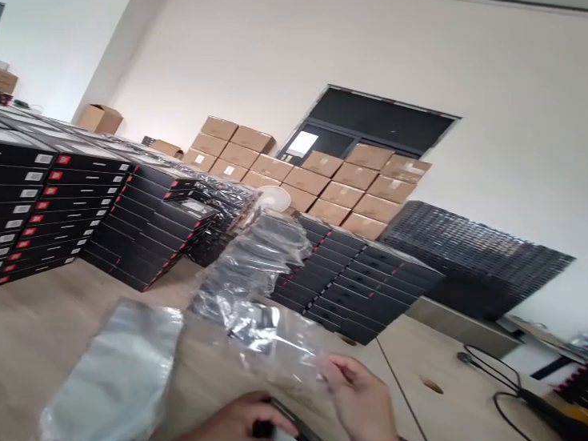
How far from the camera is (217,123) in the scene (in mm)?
2215

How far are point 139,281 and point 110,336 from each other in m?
0.160

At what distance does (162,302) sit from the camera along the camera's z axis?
52.5 cm

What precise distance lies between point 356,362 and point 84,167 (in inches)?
22.74

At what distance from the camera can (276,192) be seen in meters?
2.216

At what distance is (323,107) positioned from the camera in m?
2.627

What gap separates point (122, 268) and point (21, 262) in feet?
0.654

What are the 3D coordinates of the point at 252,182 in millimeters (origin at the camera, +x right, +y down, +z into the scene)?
(-380, -473, 2409)

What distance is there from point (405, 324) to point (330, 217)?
4.462 feet

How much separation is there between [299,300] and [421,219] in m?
2.180

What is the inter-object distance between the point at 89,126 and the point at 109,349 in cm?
355.3

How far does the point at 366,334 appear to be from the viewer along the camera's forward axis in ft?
2.858

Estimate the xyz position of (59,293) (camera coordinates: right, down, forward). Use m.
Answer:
(-0.435, 0.192, 0.397)

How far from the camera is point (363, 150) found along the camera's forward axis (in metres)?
2.297

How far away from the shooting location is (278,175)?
7.944 ft

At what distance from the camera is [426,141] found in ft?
9.049

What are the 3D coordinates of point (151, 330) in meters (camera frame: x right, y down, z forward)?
(-0.256, 0.272, 0.445)

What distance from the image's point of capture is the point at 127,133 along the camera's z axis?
277.5 cm
